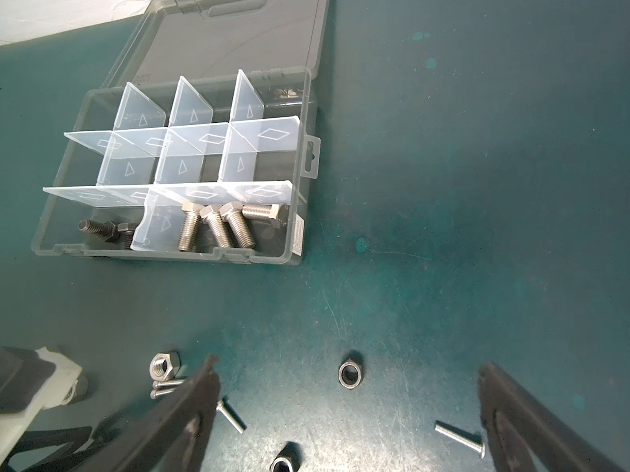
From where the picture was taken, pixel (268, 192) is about 26.9 centimetres away.
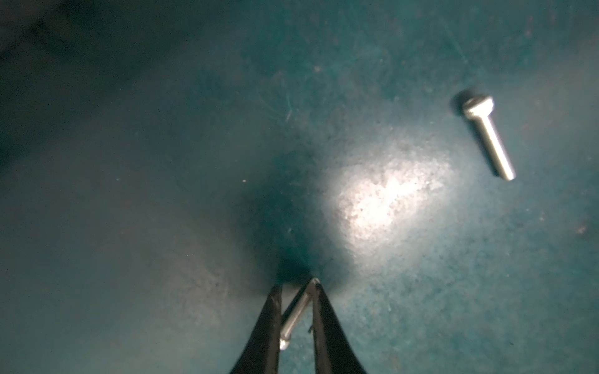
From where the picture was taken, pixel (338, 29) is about 7.4 centimetres away.
